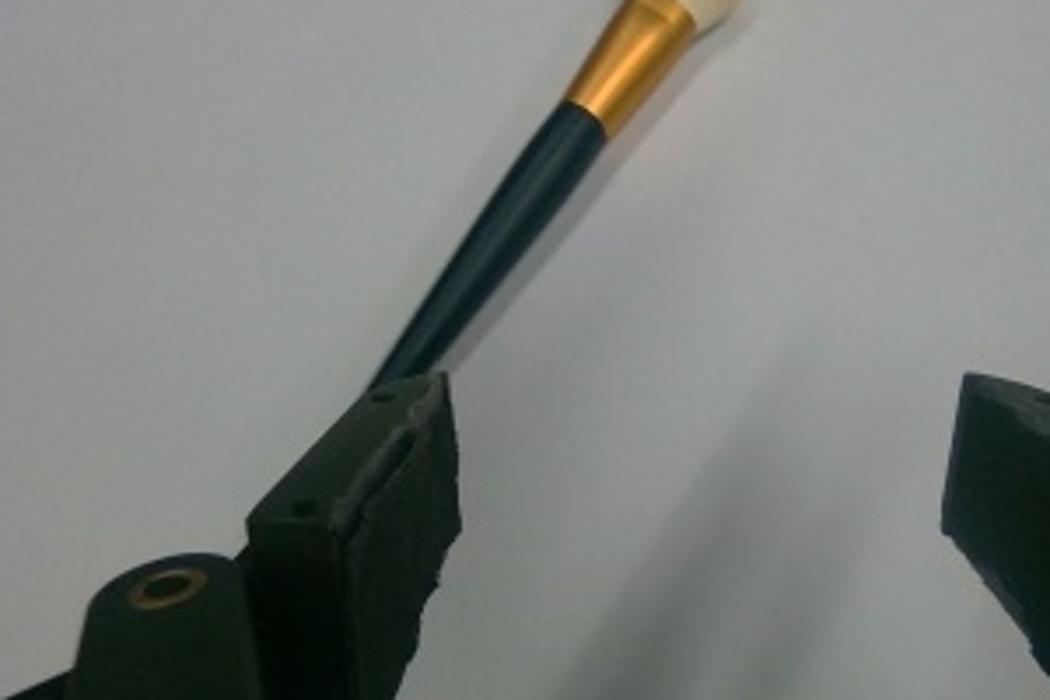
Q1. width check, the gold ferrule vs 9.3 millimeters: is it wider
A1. yep

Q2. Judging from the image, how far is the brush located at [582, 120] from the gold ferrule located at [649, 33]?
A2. 34 millimeters

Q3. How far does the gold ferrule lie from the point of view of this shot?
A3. 213 millimeters

